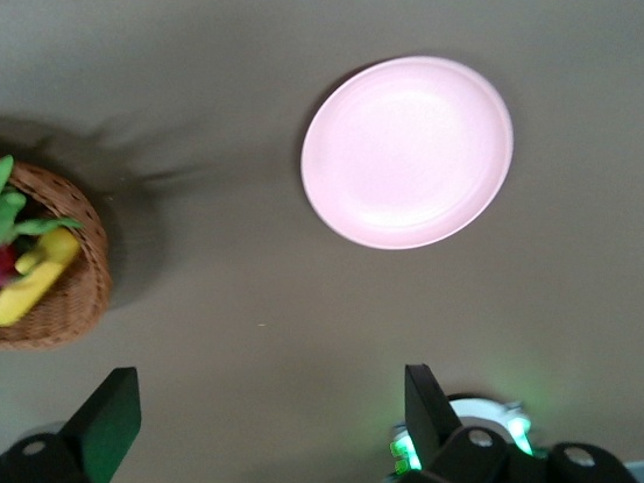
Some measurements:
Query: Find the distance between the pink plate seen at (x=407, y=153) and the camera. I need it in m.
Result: about 0.440 m
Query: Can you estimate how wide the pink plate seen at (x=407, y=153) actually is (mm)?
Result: about 199 mm
